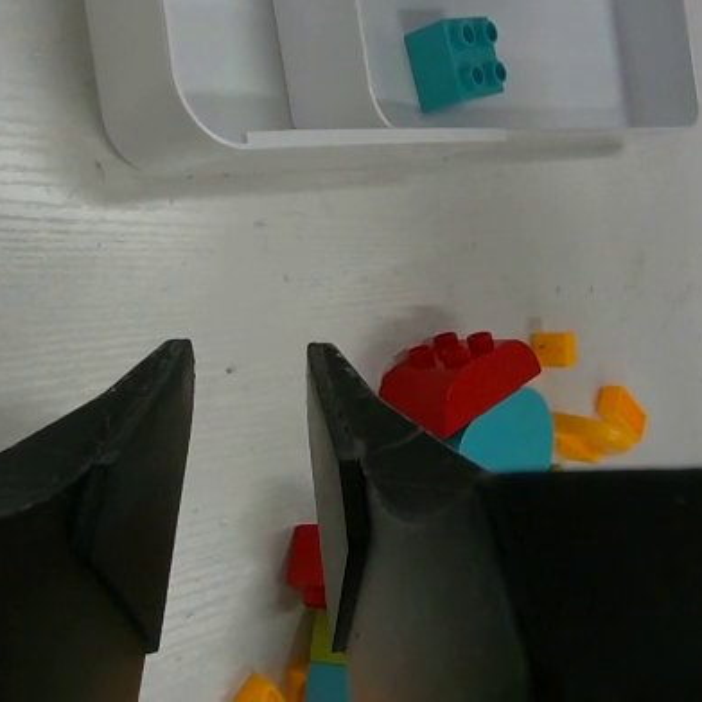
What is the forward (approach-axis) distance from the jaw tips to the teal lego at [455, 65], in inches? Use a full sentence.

Depth-wise, along the approach, the teal lego at [455, 65] lies in front of the fingers by 6 in.

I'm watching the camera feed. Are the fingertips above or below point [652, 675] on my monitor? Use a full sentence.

In the shot, the fingertips are above point [652, 675].

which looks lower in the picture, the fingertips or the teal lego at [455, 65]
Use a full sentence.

The fingertips are lower in the picture.

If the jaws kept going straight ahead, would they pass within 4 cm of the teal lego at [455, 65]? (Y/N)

N

